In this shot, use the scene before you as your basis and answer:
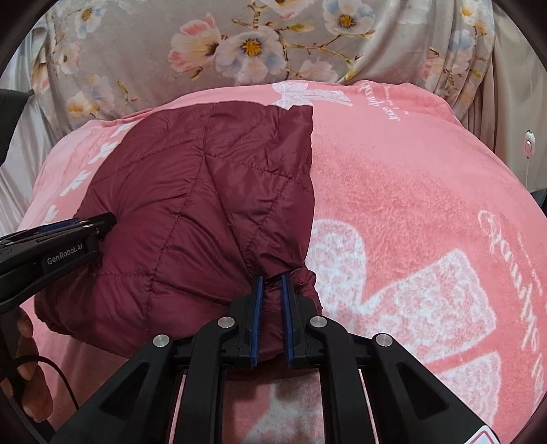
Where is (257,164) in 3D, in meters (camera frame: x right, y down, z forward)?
(-0.011, -0.042, 0.132)

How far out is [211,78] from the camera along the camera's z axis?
54.0 centimetres

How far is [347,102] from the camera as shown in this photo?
0.437m

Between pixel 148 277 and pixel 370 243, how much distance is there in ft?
0.538

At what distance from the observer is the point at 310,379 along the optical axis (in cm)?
10.4

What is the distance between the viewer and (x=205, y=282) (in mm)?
102

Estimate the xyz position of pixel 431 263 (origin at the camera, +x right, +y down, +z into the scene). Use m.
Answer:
(0.135, 0.028, 0.144)

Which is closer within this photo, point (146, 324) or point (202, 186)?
point (146, 324)

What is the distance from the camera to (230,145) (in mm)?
143

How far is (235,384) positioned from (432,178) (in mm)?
316

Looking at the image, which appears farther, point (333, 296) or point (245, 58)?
point (245, 58)

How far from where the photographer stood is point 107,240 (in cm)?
11.9

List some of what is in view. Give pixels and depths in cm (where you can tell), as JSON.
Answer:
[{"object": "cord", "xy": [529, 145]}, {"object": "pink blanket", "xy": [410, 205], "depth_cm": 19.1}]

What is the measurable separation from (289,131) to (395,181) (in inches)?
6.24

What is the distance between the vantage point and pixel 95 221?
0.117m

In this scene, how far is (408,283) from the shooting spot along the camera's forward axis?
0.453ft

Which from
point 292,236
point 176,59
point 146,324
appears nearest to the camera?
point 146,324

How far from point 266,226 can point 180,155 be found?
91 millimetres
